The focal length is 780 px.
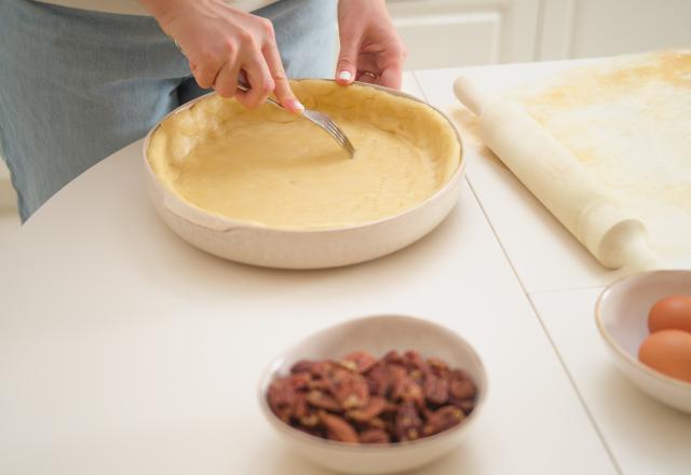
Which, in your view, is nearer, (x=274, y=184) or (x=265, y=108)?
(x=274, y=184)

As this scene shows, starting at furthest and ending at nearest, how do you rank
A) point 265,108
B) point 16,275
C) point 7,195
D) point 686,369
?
point 7,195 > point 265,108 > point 16,275 > point 686,369

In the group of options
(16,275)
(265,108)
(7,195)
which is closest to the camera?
(16,275)

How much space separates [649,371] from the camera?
2.06 feet

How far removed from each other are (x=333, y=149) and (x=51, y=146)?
493mm

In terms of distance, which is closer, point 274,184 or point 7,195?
point 274,184

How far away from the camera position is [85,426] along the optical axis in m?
0.68

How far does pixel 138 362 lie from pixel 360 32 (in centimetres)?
69

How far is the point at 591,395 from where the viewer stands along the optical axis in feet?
2.30

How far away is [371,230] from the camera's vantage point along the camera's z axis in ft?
2.77

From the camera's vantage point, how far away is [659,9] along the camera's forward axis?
8.13 ft

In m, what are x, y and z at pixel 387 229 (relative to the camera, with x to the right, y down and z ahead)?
(0.05, -0.01, 0.85)

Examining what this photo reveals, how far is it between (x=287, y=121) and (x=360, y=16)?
0.69 feet

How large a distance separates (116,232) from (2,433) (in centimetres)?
34

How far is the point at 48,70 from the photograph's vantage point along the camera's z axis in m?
1.20

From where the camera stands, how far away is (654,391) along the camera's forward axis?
0.64 meters

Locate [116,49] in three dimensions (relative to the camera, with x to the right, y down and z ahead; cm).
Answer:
(-35, -28, 117)

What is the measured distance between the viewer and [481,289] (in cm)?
85

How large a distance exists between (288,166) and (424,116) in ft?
0.69

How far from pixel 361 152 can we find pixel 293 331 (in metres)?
0.36

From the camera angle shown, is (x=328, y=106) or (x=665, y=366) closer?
(x=665, y=366)

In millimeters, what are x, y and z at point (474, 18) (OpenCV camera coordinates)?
(407, -690, 2455)

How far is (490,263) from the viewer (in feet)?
2.92
